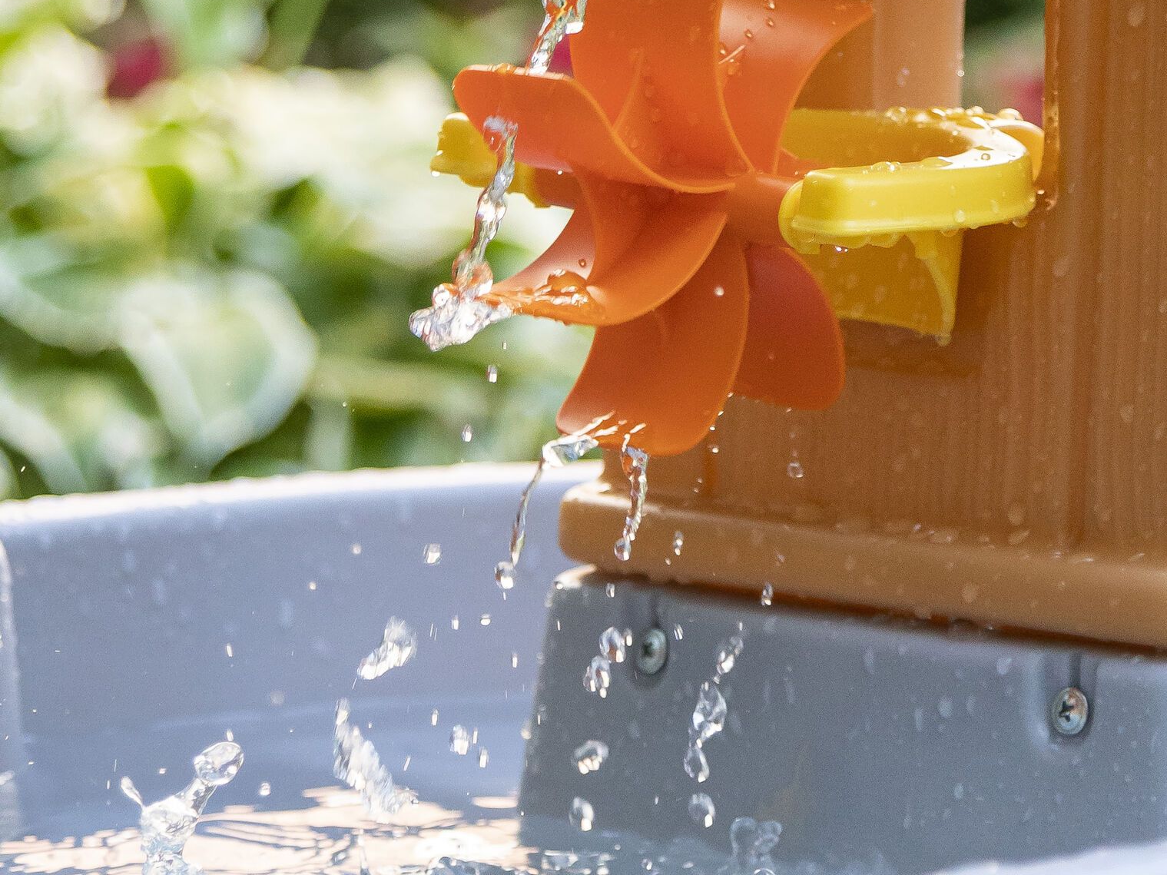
Is distance camera to the orange water wheel blade at (x=561, y=128) smaller than 0.31 m?
A: Yes B: No
B: No

The orange pinwheel — depth?
A: 0.50 m B: 0.72 m C: 1.04 m D: 0.35 m
B: 0.72 m

Estimate the distance between the camera and the surface at (x=317, y=513).
A: 6.52 m B: 1.71 m C: 0.88 m D: 3.34 m
C: 0.88 m

Estimate the distance between the camera and the surface at (x=936, y=646).
A: 0.74 m B: 1.88 m C: 1.18 m D: 0.47 m
A: 0.74 m

